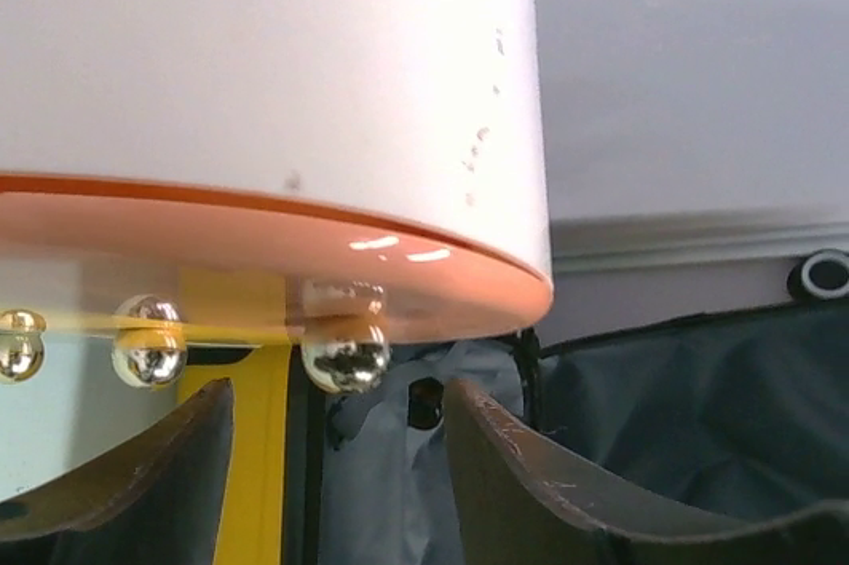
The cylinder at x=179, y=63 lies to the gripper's left.
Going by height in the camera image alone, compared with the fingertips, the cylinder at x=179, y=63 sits higher.
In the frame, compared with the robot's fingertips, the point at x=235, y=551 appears lower.
